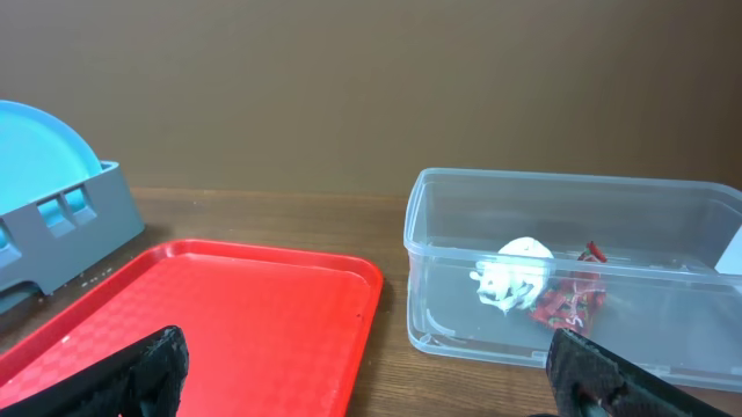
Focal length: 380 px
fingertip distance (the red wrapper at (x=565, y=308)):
246 mm
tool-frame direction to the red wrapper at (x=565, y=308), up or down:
down
